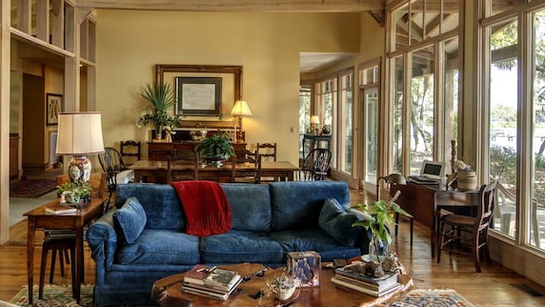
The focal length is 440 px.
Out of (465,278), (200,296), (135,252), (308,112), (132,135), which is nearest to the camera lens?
(200,296)

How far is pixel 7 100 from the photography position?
447 cm

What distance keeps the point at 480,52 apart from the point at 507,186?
55.3 inches

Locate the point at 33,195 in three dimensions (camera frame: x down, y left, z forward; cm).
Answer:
(74, 413, 720)

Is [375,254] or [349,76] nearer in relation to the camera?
[375,254]

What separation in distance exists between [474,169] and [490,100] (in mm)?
743

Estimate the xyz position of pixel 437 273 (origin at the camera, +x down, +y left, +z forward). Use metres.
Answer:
(1.08, -1.47, 4.27)

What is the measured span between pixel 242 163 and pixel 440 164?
2596mm

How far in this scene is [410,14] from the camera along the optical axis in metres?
6.84

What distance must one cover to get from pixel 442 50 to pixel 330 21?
362cm

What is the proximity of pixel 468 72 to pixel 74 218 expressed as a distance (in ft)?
14.2

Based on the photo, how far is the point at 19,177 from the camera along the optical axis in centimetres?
933

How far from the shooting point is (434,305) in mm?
3515

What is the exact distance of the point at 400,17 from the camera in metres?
7.32

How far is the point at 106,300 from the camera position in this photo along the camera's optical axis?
10.3 feet

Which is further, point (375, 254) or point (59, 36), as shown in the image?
point (59, 36)

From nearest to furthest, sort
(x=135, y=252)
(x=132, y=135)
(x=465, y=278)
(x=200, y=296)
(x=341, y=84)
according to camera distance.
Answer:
1. (x=200, y=296)
2. (x=135, y=252)
3. (x=465, y=278)
4. (x=132, y=135)
5. (x=341, y=84)

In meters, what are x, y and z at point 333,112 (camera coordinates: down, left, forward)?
(-1.01, -1.44, 10.86)

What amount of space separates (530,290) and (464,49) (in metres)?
2.58

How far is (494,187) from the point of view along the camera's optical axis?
4.45 meters

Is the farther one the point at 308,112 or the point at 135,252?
the point at 308,112

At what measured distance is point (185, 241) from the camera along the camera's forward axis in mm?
3401

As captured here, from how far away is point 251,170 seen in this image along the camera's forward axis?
5.72m
